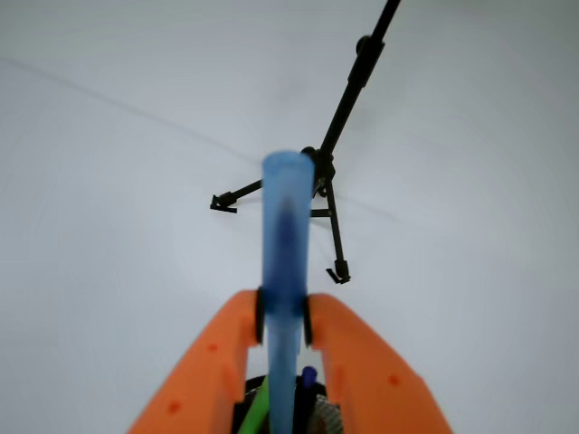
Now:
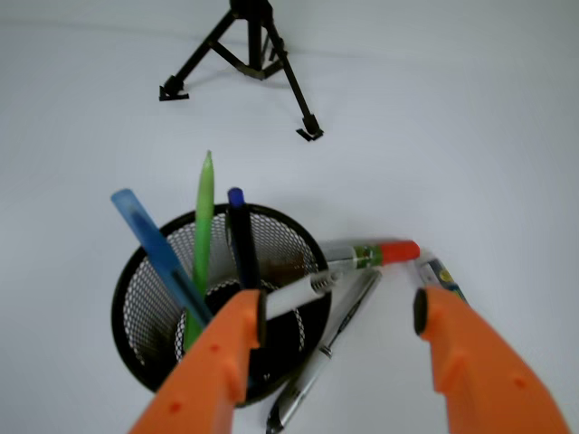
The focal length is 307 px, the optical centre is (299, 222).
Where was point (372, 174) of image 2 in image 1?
[392, 335]
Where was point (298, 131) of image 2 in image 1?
[327, 270]
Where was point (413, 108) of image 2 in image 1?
[432, 276]
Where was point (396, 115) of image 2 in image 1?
[417, 278]
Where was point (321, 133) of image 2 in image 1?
[348, 278]
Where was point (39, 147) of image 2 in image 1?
[85, 223]
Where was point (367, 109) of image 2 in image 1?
[391, 266]
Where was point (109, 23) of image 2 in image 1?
[186, 130]
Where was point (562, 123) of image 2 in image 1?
[563, 325]
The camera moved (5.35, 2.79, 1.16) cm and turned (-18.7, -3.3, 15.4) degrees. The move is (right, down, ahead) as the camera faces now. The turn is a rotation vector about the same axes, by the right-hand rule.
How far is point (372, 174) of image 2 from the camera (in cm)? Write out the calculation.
Same point in image 1: (392, 335)
Lens distortion: small
With the camera's turn undone = (392, 335) rotated by (18.7, 3.3, -15.4) degrees = (419, 203)
Disparity in x = 419 - 372 = 47 px
Pixels from centre = 419 - 299 = 120 px
Depth = (focal length * move right - pixels from centre * move ahead) / disparity = (307 * 5.35 - 120 * 1.16) / 47 = (1642.45 - 139.2) / 47 = 1503.25 / 47 = 32.0 cm
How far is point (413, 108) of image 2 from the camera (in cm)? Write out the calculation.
Same point in image 1: (432, 276)
Lens distortion: small
With the camera's turn undone = (432, 276) rotated by (18.7, 3.3, -15.4) degrees = (452, 135)
Disparity in x = 452 - 413 = 39 px
Pixels from centre = 452 - 299 = 153 px
Depth = (focal length * move right - pixels from centre * move ahead) / disparity = (307 * 5.35 - 153 * 1.16) / 39 = (1642.45 - 177.48) / 39 = 1464.97 / 39 = 37.6 cm
